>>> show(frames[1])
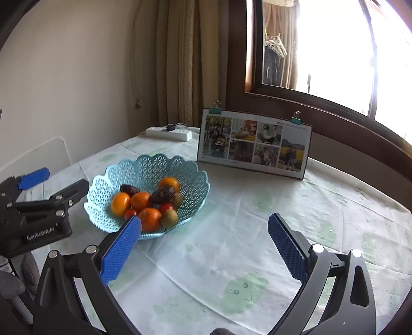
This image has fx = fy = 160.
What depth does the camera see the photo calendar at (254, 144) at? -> approximately 15.0 in
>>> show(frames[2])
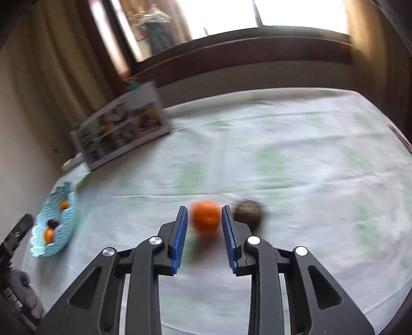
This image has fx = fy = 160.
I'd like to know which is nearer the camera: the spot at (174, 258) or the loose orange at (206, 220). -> the spot at (174, 258)
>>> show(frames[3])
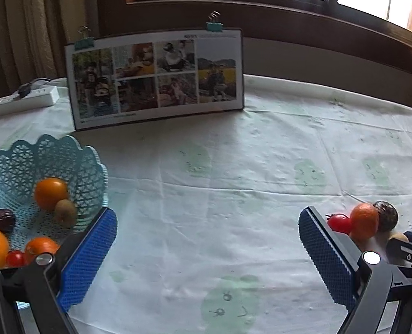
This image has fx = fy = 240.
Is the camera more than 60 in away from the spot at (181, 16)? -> no
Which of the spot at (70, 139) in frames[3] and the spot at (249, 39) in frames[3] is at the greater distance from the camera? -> the spot at (249, 39) in frames[3]
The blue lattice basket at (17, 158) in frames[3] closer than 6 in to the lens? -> no
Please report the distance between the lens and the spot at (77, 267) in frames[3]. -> approximately 2.8 in
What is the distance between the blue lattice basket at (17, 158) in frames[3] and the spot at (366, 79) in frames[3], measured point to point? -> approximately 38.8 in
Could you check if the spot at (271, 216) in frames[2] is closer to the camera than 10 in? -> yes
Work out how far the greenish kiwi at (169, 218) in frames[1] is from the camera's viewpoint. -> approximately 8.4 in
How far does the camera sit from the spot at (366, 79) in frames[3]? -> approximately 26.2 in
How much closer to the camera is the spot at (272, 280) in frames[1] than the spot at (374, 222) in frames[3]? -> 1.4 in
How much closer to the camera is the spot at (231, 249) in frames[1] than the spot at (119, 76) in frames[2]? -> 17.0 in
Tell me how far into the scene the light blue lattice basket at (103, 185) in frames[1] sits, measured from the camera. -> approximately 10.3 in
